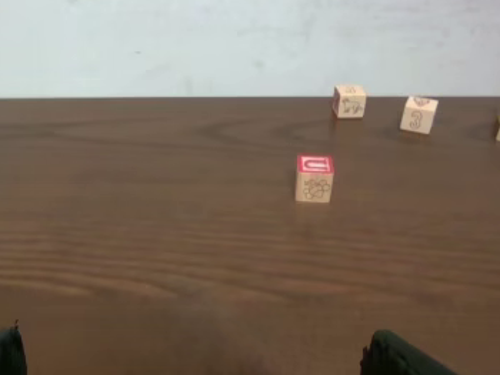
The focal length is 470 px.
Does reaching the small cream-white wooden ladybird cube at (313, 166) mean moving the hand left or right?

Right.

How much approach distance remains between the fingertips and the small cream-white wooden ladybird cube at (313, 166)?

29.4 cm.

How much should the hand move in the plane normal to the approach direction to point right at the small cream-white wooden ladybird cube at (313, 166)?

Right 10.1 cm, down 8.3 cm.

